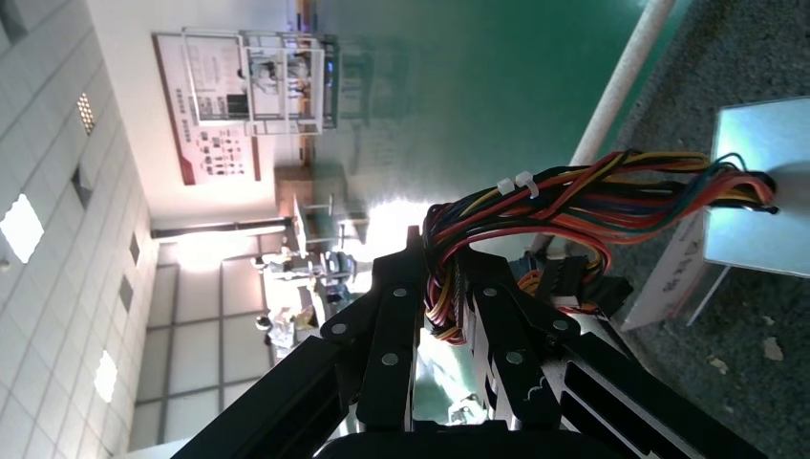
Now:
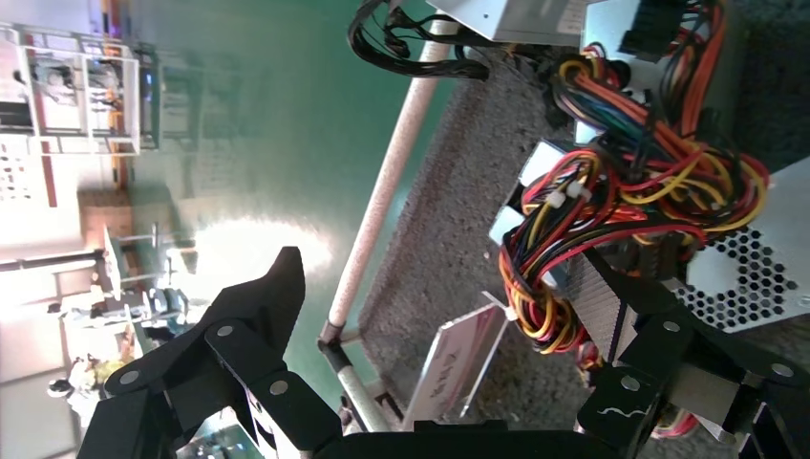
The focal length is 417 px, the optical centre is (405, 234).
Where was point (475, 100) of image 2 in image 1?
out of view
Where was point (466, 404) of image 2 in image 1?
[698, 309]
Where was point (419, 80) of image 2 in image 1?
out of view
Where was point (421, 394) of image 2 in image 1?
[652, 289]
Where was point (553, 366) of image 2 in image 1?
out of view
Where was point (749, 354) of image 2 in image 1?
on the gripper
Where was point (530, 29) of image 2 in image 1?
out of view
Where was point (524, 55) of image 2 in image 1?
out of view
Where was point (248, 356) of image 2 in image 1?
on the gripper
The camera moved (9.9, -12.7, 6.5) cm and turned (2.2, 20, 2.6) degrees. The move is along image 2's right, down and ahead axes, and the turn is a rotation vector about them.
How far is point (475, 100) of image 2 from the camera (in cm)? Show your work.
Match in image 1: out of view, so can't triangulate
Estimated depth ≈ 50.6 cm
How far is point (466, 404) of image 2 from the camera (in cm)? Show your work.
Match in image 1: (698, 309)
Lens distortion: small
With the camera's turn undone = (698, 309) rotated by (-2.2, -20, -2.6) degrees = (521, 304)
Parallax in y = 304 - 404 = -100 px
Pixels from centre = 304 - 234 = 70 px
Depth = (focal length · move down - pixels from centre · move ahead) / parallax = (417 · (-12.7) - 70 · 6.5) / (-100) = (-5295.9 - 455) / (-100) = -5750.9 / (-100) = 57.5 cm
